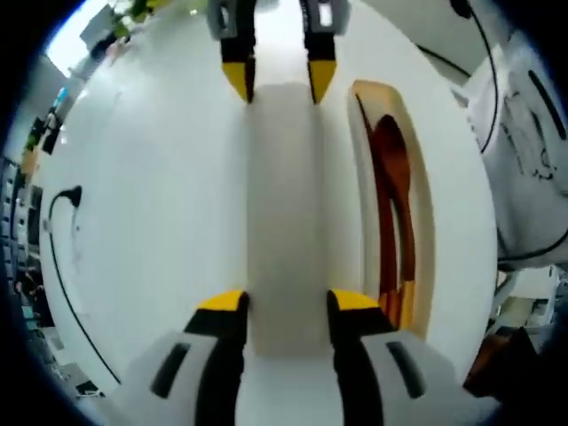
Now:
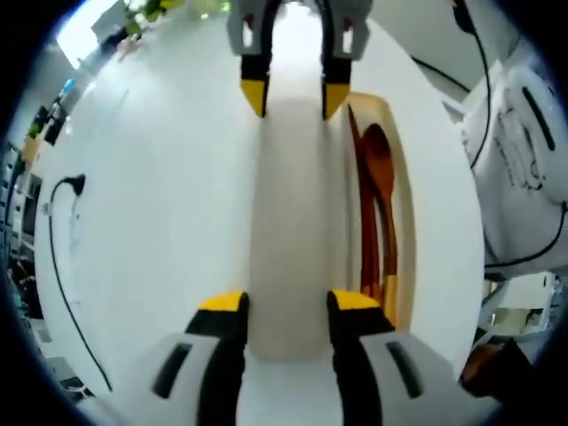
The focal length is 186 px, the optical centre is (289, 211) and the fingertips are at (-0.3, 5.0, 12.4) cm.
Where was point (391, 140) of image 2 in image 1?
[405, 133]
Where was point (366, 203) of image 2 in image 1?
[383, 204]
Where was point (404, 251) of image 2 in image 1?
[422, 256]
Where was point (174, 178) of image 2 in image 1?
[167, 184]
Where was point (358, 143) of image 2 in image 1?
[372, 137]
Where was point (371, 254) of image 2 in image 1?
[389, 258]
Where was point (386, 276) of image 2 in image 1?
[404, 282]
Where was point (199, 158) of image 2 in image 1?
[190, 159]
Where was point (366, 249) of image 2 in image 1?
[384, 254]
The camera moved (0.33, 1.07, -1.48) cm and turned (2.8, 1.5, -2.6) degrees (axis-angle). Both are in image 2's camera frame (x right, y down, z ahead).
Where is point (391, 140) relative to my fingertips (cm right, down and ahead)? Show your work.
In image 1: (405, 133)
Lens distortion: too large to triangulate
Depth by eye ≈ 15.2 cm
Right of the camera ≈ 10.0 cm
Down from the camera ≈ -6.9 cm
Offset = (right, down, depth) - fingertips = (10.0, -6.9, 15.2) - (-0.3, 5.0, 12.4) = (10.3, -11.9, 2.8) cm
Is that point where the fingertips would close? no
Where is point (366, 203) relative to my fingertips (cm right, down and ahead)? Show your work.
In image 1: (383, 204)
Lens distortion: small
Corrected for the turn = (383, 204) rotated by (-2.8, -1.5, 2.6) degrees = (377, 217)
Parallax in y = 217 - 203 = 14 px
Pixels from centre = 217 - 211 = 6 px
Depth = (focal length * move down - pixels from centre * move ahead) / parallax = (186 * 1.07 - 6 * (-1.48)) / 14 = (199.02 - (-8.88)) / 14 = 207.9 / 14 = 14.8 cm
Right of the camera ≈ 6.6 cm
Down from the camera ≈ -0.6 cm
Offset = (right, down, depth) - fingertips = (6.6, -0.6, 14.8) - (-0.3, 5.0, 12.4) = (6.9, -5.6, 2.4) cm
Is that point where the fingertips would close? no
